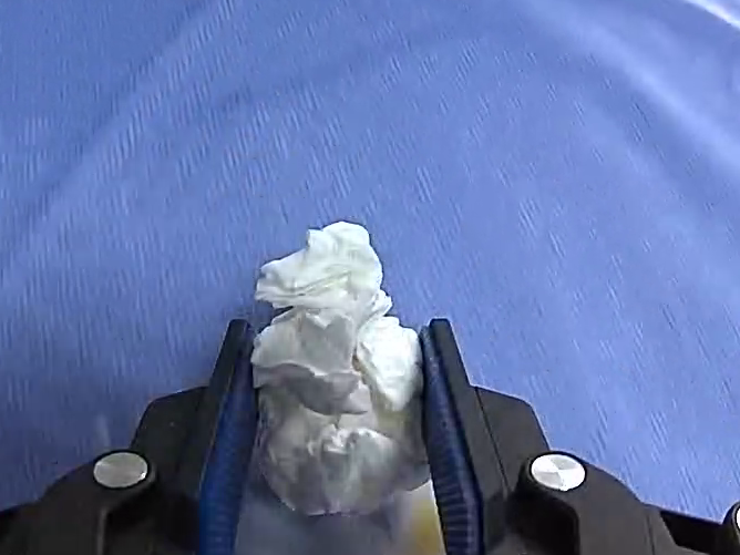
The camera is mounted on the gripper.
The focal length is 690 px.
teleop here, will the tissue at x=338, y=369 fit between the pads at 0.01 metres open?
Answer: no
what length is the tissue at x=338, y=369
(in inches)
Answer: 1.8 inches
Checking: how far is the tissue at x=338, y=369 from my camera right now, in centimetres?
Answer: 9.7 centimetres
